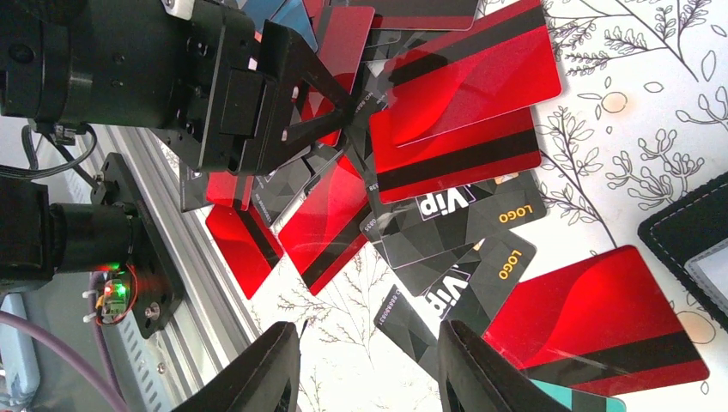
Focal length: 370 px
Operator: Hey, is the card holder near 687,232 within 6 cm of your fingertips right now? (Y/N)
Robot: N
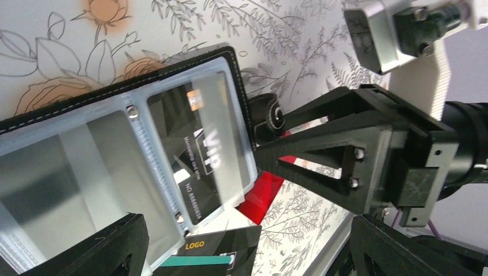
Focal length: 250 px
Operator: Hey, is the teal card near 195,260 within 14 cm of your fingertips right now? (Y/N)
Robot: Y
